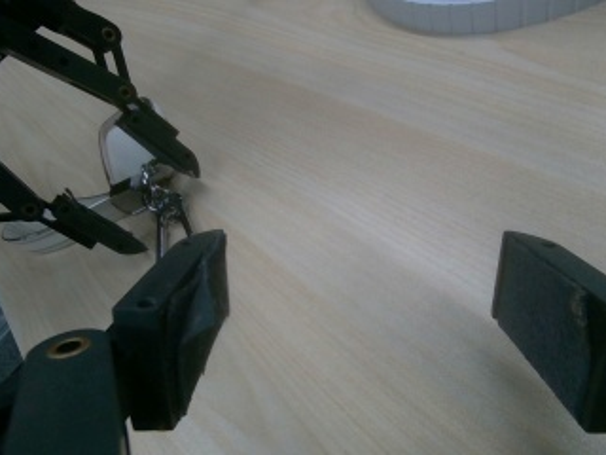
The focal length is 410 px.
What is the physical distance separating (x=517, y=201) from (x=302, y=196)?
0.285 ft

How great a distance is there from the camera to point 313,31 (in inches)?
9.59

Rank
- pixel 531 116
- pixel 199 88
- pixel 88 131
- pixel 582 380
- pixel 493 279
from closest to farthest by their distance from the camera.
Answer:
pixel 582 380, pixel 493 279, pixel 531 116, pixel 199 88, pixel 88 131

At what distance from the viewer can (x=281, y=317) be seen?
15.7cm

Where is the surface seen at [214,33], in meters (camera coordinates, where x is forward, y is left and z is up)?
(0.292, 0.062, 0.137)

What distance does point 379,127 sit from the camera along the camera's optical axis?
18.4 centimetres

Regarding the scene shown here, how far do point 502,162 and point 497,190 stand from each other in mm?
13

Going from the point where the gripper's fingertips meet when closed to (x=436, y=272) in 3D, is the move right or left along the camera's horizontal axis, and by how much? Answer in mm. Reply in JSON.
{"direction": "right", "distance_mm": 32}

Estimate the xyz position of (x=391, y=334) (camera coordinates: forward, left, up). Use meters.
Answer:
(0.136, -0.030, -0.036)

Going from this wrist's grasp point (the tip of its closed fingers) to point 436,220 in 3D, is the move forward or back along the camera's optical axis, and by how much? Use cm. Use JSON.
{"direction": "forward", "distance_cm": 3.8}

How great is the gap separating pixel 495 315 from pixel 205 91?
212mm

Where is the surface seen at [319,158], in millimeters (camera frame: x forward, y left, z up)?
(190, -8, 32)

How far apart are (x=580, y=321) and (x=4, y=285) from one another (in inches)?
10.95

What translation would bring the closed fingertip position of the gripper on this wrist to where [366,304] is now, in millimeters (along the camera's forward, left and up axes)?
(33, -8, -21)

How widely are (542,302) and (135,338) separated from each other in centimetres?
7.5

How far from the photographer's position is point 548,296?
7.8 cm

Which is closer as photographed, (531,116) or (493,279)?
(493,279)

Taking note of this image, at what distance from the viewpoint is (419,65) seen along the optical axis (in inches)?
7.61

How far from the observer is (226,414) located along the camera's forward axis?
0.479 ft

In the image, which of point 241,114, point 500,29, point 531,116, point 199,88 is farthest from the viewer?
point 199,88

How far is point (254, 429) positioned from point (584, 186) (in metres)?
0.14

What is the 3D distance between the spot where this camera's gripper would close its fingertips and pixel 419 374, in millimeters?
47

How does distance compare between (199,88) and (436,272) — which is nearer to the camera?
(436,272)

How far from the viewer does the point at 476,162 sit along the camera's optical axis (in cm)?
15.5

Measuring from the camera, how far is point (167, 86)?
281 millimetres

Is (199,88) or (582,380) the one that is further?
(199,88)

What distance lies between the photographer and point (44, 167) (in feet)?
0.96
